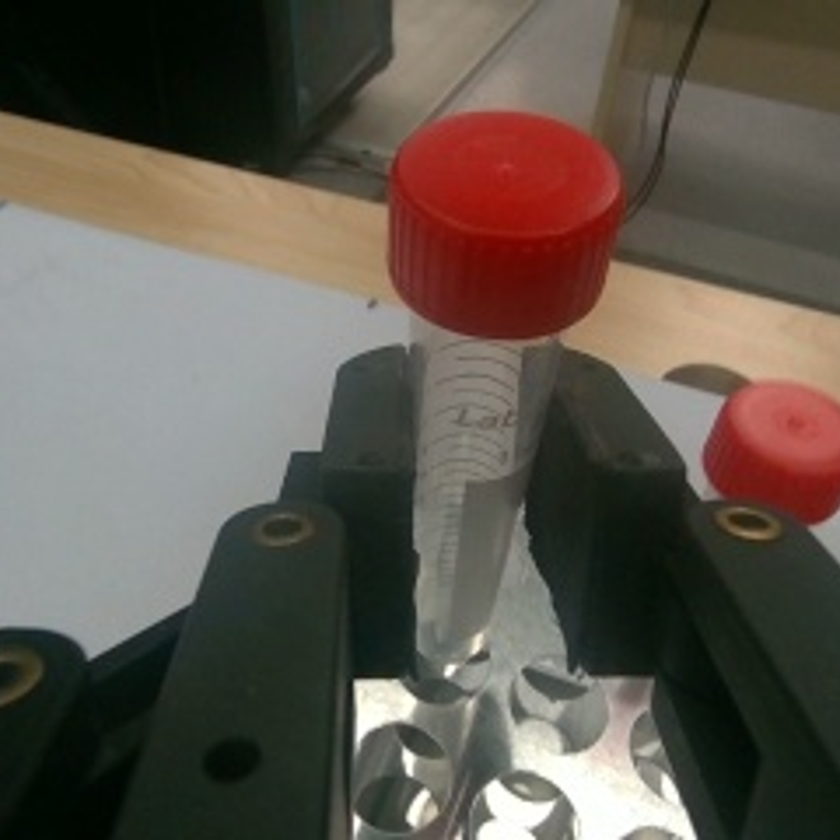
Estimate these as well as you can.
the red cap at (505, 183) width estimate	17 mm
